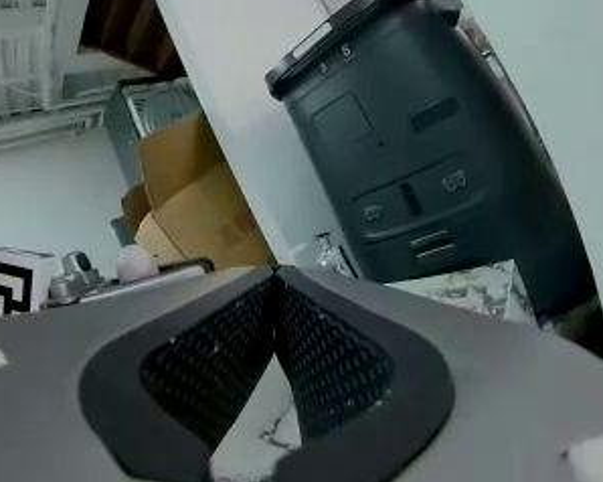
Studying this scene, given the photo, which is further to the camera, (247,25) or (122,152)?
(122,152)

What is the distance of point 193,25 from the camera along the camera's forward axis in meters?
0.857

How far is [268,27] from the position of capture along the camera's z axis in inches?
43.92

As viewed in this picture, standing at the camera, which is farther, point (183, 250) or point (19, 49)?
point (19, 49)

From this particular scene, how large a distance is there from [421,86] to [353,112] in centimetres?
18.3

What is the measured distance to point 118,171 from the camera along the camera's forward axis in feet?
10.294

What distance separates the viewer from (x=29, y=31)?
1.305 meters

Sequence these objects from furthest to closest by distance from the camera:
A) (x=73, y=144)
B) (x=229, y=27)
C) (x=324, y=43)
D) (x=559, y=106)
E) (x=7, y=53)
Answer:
(x=73, y=144)
(x=7, y=53)
(x=229, y=27)
(x=324, y=43)
(x=559, y=106)

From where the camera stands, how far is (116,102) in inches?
60.99

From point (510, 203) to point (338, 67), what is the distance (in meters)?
0.520

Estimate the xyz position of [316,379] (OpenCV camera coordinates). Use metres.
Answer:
(0.005, 0.045, 0.103)

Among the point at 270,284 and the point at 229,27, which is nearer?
the point at 270,284

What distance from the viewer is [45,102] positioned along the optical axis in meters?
2.066

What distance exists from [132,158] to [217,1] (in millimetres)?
1115

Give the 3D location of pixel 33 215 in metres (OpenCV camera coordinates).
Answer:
(-2.645, -0.032, 2.507)

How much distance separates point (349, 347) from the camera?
0.086m

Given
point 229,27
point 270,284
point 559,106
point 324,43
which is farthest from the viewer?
point 229,27

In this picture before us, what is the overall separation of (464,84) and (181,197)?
0.932 metres

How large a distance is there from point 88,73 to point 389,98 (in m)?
2.878

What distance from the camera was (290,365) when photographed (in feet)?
0.386

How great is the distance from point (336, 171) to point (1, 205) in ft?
11.014

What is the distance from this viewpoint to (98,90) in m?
2.390

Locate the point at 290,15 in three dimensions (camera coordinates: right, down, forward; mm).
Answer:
(-44, -1117, 1249)
